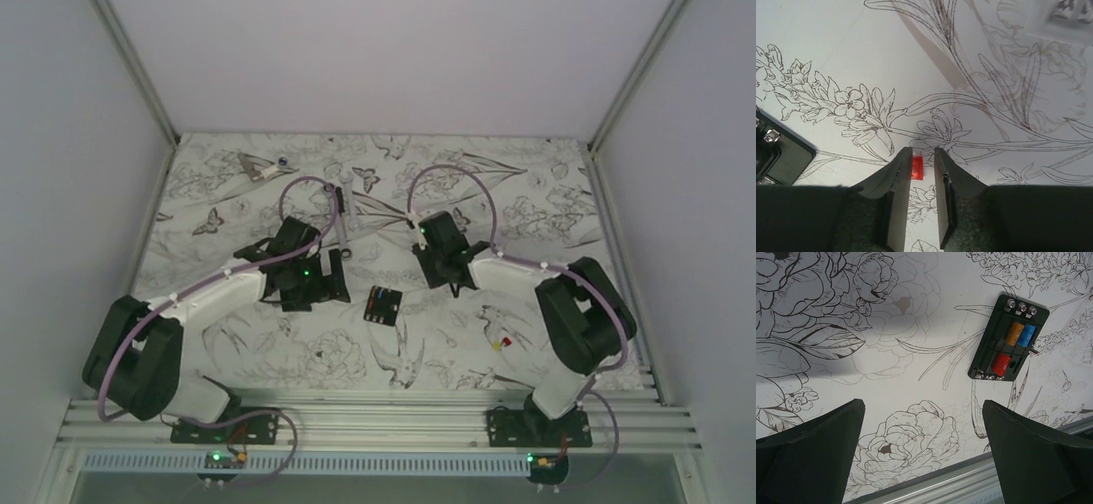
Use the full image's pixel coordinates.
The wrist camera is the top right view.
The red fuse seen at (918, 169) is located 1.9 centimeters from the end effector's fingertips.
